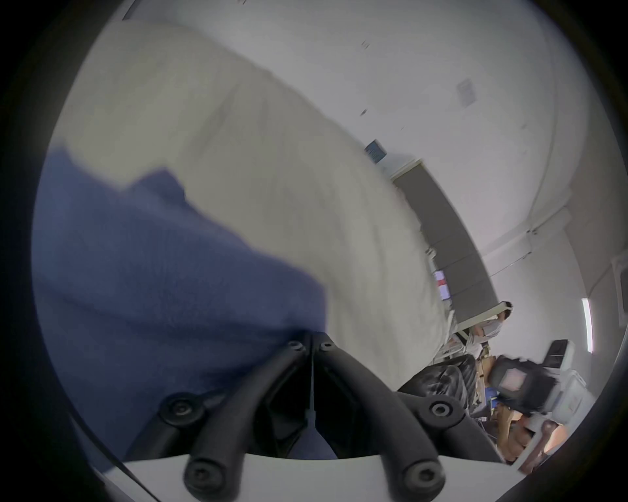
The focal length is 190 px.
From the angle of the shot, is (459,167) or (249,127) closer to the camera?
(249,127)

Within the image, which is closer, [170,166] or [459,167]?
[170,166]

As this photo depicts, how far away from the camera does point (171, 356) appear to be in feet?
0.240

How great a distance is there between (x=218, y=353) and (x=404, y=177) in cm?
151.8

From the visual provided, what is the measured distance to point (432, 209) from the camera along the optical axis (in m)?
1.038

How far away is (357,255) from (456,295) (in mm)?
887

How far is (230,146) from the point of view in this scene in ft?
0.567

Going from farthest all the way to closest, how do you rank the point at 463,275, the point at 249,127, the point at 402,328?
the point at 463,275, the point at 402,328, the point at 249,127

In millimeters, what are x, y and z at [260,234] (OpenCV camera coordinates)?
(-49, -15, 162)

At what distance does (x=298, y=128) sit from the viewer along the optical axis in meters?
0.353

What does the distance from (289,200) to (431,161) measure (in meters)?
1.655

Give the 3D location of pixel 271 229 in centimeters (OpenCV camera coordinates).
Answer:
(-4.2, -2.1, 17.5)

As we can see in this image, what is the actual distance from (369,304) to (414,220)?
994 mm

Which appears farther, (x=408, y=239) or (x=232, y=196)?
(x=408, y=239)

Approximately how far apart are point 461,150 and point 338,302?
72.97 inches

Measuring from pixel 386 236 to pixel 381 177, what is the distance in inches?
24.25

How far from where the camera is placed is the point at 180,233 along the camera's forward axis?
10.1 centimetres

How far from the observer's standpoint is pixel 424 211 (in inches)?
42.16

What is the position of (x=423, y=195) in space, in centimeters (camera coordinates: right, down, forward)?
(75.4, -38.8, 110.8)

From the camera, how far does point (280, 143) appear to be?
0.852 ft

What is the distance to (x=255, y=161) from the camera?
196 millimetres

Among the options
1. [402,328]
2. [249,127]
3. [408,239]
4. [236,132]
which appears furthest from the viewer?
[408,239]

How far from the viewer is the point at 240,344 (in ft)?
0.351
